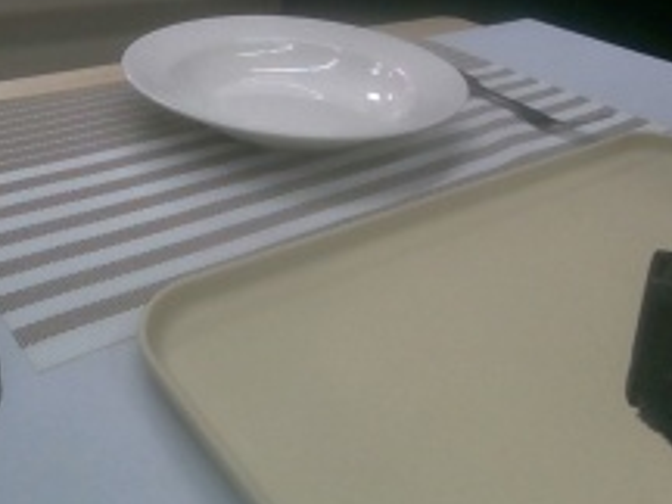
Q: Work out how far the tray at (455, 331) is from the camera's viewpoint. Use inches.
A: Roughly 10.9 inches.
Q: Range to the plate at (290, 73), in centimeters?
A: The camera is 48.0 centimeters from the plate at (290, 73).
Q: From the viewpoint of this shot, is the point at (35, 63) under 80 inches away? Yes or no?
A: yes
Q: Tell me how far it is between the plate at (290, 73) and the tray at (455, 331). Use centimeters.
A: About 26.9 centimeters, straight-line.
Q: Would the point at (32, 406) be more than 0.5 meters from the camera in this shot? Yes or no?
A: no
